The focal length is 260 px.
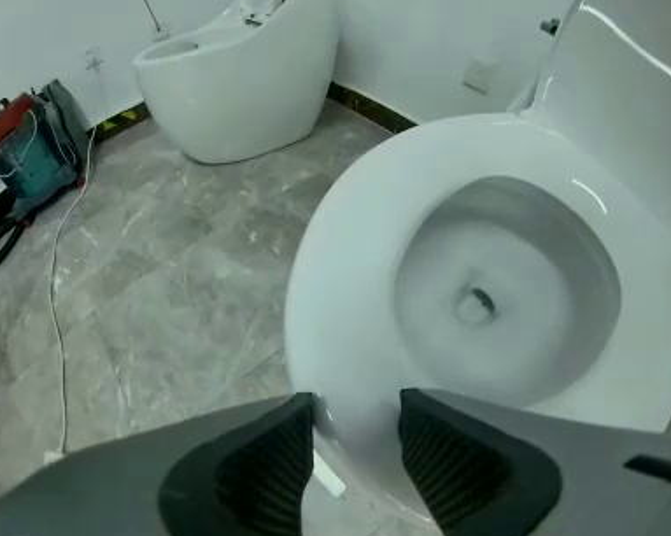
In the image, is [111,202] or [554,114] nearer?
[554,114]

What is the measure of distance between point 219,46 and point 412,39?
2.003ft

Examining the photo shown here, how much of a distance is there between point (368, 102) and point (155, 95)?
0.808 m

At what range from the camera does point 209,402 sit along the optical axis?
0.503 m

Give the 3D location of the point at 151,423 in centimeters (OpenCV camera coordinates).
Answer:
(-40.5, 33.7, 47.2)

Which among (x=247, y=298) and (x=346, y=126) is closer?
(x=247, y=298)

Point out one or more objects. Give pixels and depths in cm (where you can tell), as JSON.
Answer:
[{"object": "floor", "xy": [177, 275], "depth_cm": 65.6}, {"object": "bowl", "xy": [326, 291]}]

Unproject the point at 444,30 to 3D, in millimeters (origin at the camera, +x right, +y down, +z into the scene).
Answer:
(320, -730, 600)

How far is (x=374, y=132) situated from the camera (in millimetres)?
1008

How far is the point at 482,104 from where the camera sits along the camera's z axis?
26.08 inches

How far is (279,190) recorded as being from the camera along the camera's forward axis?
0.816m

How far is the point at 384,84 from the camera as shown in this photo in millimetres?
898

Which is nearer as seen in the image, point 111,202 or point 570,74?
point 570,74

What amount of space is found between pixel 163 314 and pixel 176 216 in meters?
0.329

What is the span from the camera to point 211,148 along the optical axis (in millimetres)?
803

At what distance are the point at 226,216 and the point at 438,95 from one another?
2.622 feet

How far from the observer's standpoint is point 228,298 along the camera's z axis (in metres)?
0.623

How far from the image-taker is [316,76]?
749 millimetres
